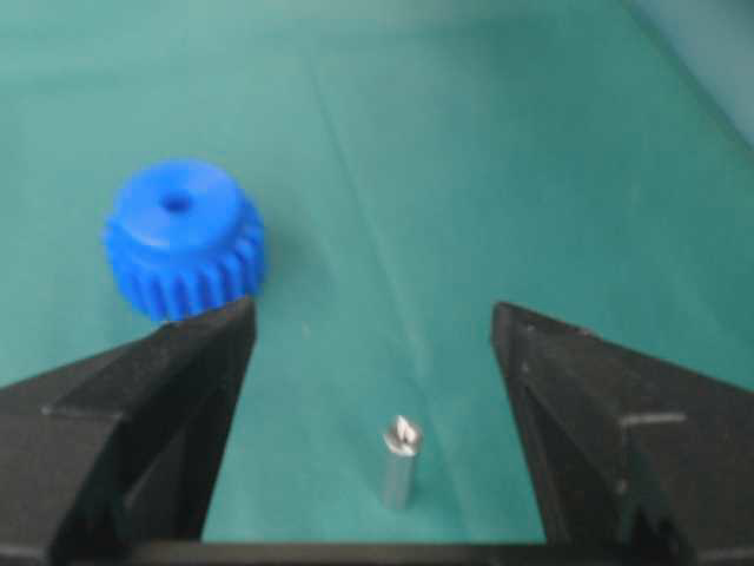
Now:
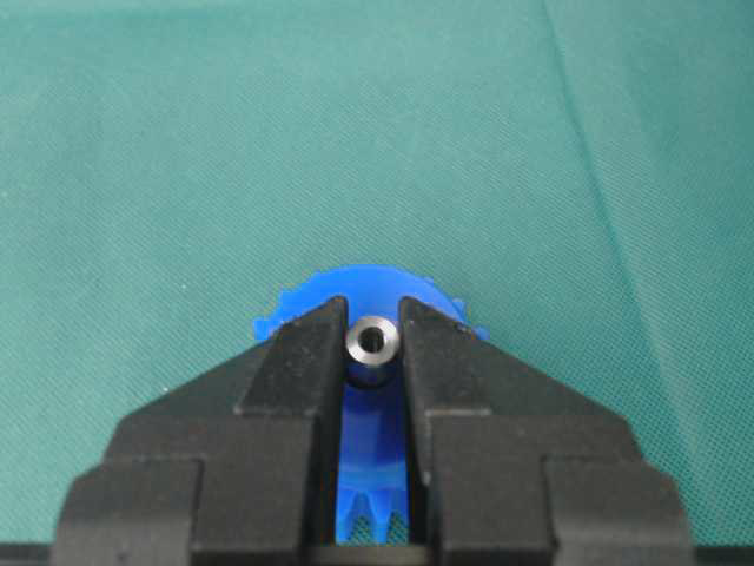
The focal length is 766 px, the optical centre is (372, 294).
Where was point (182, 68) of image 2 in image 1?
[71, 98]
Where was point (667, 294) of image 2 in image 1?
[377, 192]
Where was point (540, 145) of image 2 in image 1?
[302, 123]
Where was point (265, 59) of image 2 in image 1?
[126, 89]
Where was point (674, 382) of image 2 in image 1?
[380, 234]
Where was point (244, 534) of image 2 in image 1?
on the gripper
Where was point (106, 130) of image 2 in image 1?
[22, 133]
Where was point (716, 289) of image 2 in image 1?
[407, 187]
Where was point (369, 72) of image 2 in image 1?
[194, 92]
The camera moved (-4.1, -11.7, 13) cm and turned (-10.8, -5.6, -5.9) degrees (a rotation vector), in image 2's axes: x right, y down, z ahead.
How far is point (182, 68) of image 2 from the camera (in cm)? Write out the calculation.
In image 1: (71, 98)
Lens distortion: small
Corrected for the turn = (71, 98) rotated by (10.8, 5.6, 5.9) degrees = (166, -84)
Shift in y = -84 − 68 = -152 px
Pixels from centre = -84 − 294 = -378 px
Depth = (focal length × move down − pixels from centre × move ahead) ÷ shift = (766 × (-11.7) − (-378) × 13) ÷ (-152) = (-8962.2 − (-4914)) ÷ (-152) = -4048.2 ÷ (-152) = 26.6 cm
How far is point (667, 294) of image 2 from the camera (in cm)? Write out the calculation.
In image 1: (377, 192)
Lens distortion: small
Corrected for the turn = (377, 192) rotated by (10.8, 5.6, 5.9) degrees = (473, 44)
Shift in y = 44 − 294 = -250 px
Pixels from centre = 44 − 294 = -250 px
Depth = (focal length × move down − pixels from centre × move ahead) ÷ shift = (766 × (-11.7) − (-250) × 13) ÷ (-250) = (-8962.2 − (-3250)) ÷ (-250) = -5712.2 ÷ (-250) = 22.8 cm
